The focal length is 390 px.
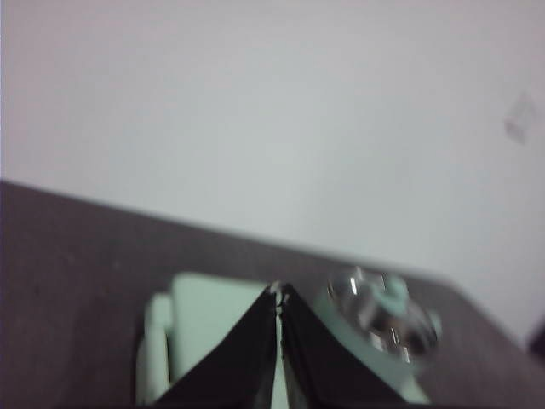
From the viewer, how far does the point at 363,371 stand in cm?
7.5

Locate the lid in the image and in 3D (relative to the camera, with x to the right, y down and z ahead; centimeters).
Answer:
(383, 316), at (13.5, 14.4, 49.9)

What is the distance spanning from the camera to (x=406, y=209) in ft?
3.268

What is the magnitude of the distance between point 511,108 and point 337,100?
468 mm

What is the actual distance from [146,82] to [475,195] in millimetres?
866

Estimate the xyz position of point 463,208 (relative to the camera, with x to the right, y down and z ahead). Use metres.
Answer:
(0.502, 0.010, 1.057)

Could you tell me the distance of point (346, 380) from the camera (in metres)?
0.072

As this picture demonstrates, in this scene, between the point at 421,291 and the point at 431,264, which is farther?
the point at 431,264

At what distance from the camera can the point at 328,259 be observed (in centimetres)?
94.4

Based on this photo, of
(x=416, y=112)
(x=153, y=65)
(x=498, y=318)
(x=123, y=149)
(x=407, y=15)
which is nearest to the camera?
(x=153, y=65)

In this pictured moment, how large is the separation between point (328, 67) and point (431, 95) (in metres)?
0.261

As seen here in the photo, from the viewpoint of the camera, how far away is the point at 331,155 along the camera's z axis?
2.801ft

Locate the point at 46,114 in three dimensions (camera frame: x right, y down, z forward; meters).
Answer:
(-0.385, -0.149, 0.643)

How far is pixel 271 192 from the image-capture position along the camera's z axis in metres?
0.851

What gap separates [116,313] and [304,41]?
0.557 metres

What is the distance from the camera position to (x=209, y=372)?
2.98 inches

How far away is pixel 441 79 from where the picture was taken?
84.6cm
